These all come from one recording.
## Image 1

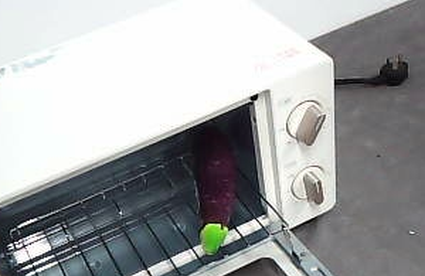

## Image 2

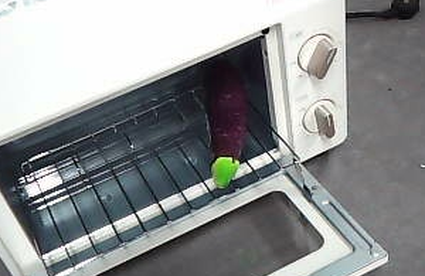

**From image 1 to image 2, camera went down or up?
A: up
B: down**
B

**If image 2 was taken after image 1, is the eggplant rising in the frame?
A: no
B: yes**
B

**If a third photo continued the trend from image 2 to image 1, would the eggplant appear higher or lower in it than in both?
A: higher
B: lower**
B

